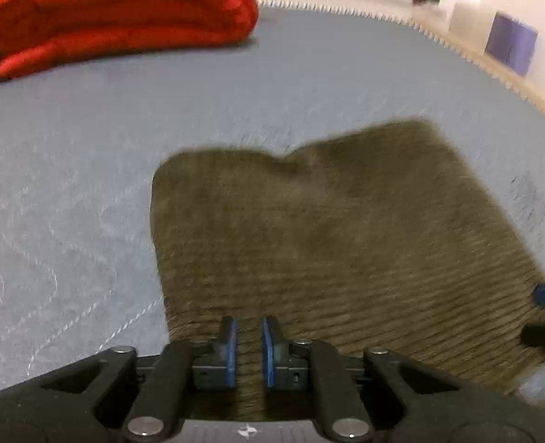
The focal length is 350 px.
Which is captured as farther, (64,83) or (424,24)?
(424,24)

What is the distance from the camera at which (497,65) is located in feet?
3.057

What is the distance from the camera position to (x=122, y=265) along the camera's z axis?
0.243 metres

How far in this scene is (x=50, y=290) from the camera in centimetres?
21.5

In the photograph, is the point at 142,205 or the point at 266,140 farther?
the point at 266,140

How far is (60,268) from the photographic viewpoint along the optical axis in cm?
23.0

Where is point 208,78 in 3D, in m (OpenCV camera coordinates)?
(-0.097, -0.222, 0.500)

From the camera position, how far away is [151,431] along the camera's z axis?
2.15 inches

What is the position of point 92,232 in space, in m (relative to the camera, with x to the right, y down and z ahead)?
(-0.149, 0.008, 0.260)

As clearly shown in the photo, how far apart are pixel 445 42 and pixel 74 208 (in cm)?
139.8

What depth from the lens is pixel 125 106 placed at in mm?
417

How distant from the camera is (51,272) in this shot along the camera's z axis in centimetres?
22.6

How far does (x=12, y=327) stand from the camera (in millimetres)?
187

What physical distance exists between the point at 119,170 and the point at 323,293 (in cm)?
24.3

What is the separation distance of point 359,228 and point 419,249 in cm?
4.2

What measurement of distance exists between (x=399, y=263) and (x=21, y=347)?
0.256m

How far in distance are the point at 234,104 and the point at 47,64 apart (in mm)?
414

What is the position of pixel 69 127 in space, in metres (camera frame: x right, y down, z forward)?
(-0.252, -0.123, 0.372)

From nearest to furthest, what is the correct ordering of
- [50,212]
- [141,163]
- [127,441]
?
[127,441]
[50,212]
[141,163]

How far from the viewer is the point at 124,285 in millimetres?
230

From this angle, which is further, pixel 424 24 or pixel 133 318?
pixel 424 24

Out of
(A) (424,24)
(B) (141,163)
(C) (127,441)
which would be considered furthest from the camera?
(A) (424,24)

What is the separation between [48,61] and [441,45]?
4.038 ft
